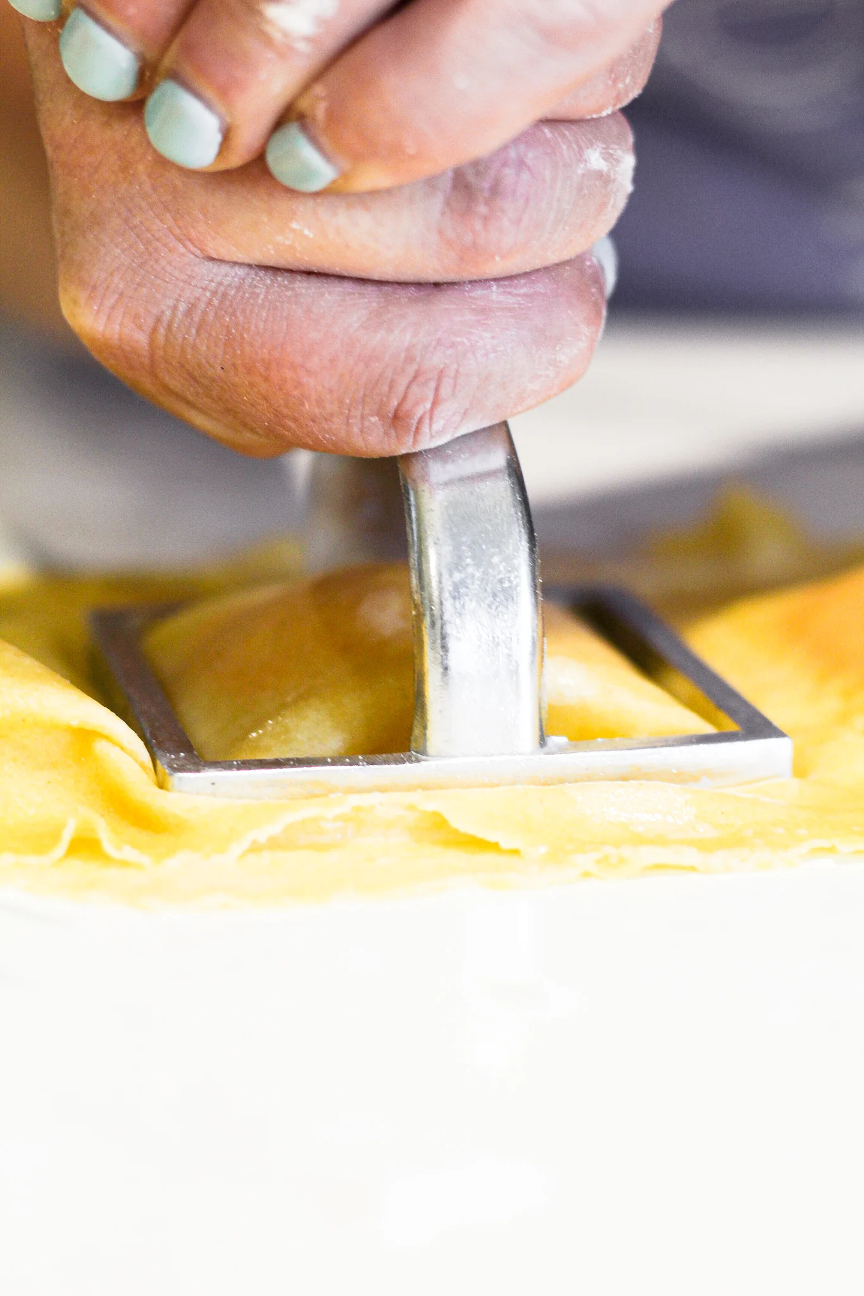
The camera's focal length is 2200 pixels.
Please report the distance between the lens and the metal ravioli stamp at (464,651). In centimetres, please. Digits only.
24.6
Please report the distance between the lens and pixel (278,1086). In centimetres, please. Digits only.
21.9
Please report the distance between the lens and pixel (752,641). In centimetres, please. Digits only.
31.7
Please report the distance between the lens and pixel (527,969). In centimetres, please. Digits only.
22.8
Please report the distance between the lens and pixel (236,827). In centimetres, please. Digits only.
23.7
